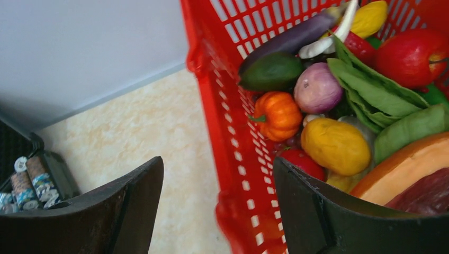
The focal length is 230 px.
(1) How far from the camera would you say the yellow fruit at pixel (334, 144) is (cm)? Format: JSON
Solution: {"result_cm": 27.7}
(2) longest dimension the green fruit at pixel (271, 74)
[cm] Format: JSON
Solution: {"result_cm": 8.7}
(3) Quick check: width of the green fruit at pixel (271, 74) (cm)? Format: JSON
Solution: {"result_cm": 5.6}
